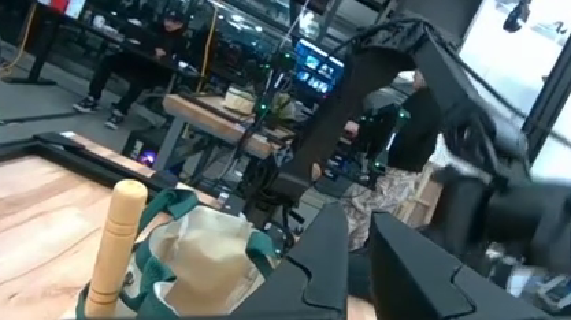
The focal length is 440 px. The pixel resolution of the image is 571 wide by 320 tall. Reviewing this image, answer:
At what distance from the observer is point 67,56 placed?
167.38 inches

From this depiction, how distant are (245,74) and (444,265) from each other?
414.1 centimetres

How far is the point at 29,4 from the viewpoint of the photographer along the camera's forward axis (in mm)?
4126

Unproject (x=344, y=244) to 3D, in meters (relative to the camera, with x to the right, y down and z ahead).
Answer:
(0.012, 0.016, 0.086)

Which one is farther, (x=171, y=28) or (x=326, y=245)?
(x=171, y=28)

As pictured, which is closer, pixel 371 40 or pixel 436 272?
pixel 436 272

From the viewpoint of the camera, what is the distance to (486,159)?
0.404m

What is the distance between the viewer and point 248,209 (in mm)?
753

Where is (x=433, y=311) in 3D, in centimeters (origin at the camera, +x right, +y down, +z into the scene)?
(2.2, 2.2, 6.3)

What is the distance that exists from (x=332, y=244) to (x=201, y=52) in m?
4.190

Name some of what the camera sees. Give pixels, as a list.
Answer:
- wooden handle (121,245)

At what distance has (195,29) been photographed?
4.115m

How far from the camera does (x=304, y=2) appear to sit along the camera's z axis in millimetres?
4145

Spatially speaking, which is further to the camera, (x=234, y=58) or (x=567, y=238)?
(x=234, y=58)

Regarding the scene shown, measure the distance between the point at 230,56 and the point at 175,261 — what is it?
3876mm

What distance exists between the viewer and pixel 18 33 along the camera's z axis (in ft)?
13.529

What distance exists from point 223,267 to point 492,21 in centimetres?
451.1

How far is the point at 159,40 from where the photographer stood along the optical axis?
4054mm
